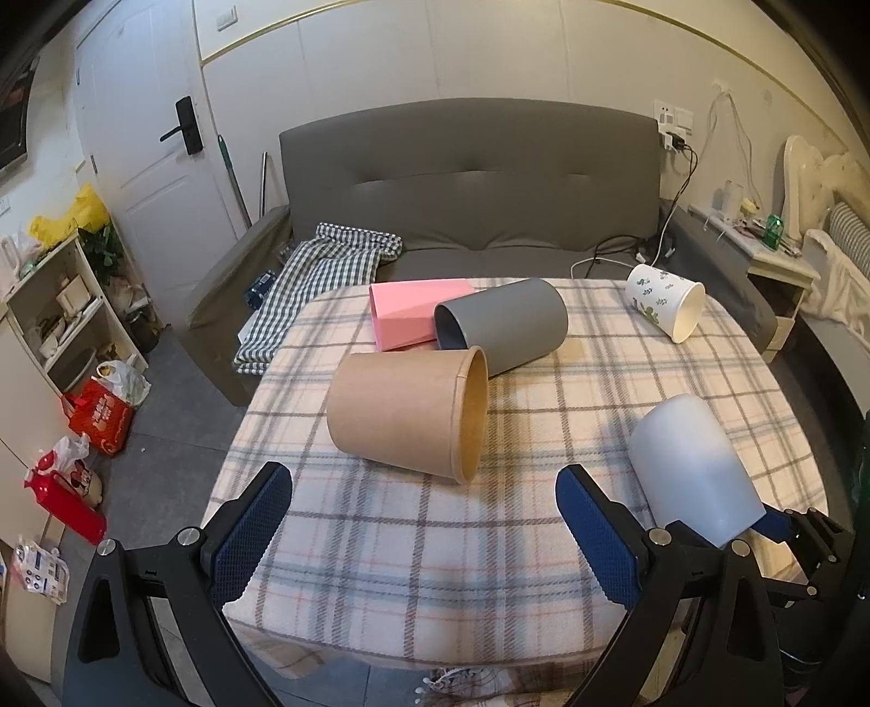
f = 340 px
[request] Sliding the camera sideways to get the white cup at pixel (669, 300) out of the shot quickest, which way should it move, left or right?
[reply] Left.
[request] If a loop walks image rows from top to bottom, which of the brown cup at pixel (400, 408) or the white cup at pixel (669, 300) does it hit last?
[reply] The brown cup.
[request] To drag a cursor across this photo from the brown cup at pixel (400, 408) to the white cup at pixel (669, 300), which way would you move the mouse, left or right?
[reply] Right.
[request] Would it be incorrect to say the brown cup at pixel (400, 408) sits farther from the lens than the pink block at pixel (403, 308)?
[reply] Yes.
